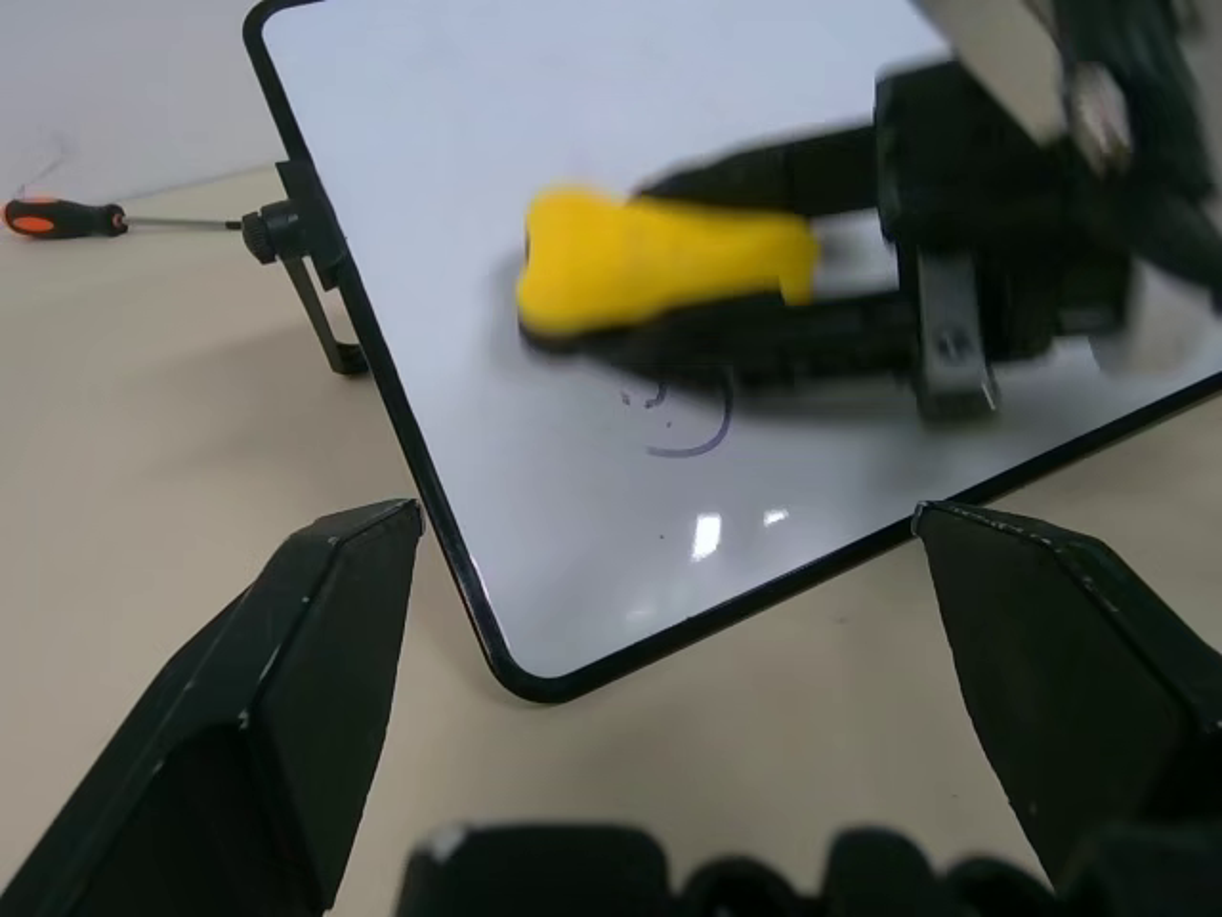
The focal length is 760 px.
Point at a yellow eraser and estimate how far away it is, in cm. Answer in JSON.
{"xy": [613, 262], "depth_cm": 16.9}
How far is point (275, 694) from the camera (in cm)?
6.2
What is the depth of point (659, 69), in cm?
20.9
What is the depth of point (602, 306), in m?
0.17
